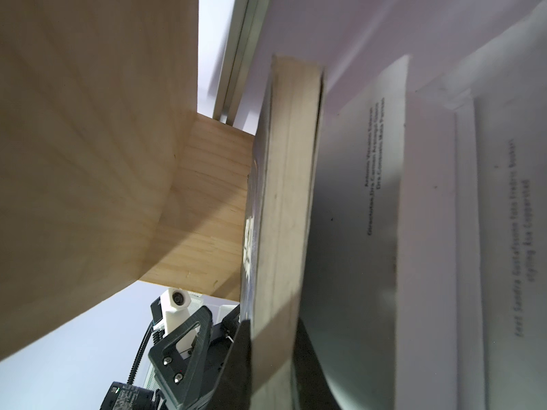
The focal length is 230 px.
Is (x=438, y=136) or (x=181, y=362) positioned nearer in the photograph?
(x=438, y=136)

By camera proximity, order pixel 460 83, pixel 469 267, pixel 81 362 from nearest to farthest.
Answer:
pixel 469 267 < pixel 460 83 < pixel 81 362

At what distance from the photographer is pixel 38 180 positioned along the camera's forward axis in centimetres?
6.4

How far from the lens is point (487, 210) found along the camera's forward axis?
4.01 inches

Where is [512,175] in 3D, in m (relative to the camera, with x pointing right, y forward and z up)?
(0.099, 0.097, 0.012)

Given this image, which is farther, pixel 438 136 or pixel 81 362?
pixel 81 362

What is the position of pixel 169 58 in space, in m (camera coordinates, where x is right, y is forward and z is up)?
(-0.063, 0.136, 0.083)

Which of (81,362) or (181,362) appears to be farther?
(81,362)

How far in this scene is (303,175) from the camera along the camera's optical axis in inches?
2.69

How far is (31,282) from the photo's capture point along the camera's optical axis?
76 mm

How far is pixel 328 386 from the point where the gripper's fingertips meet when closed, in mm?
38

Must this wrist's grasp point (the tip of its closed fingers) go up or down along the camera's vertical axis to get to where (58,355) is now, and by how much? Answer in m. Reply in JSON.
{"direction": "down", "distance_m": 0.357}

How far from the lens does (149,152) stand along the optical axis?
0.505 ft

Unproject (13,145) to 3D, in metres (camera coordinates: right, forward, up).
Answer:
(-0.062, 0.053, 0.013)

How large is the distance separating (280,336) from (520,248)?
9.6 centimetres

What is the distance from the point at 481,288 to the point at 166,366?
10.59 inches

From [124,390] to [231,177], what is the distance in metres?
0.280

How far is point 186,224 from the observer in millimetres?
270

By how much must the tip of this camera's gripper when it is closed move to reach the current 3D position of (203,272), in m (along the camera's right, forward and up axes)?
(-0.079, 0.172, -0.025)

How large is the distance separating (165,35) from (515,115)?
0.171 metres

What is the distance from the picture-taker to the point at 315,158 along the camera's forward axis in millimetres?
69

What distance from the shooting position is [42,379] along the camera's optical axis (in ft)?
2.076

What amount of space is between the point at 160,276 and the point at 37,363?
0.740 metres

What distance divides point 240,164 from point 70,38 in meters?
0.245

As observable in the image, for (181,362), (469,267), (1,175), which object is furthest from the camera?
(181,362)

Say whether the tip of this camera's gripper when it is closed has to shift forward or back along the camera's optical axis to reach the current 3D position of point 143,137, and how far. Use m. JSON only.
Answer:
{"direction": "forward", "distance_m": 0.038}

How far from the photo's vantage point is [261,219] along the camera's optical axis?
0.225ft
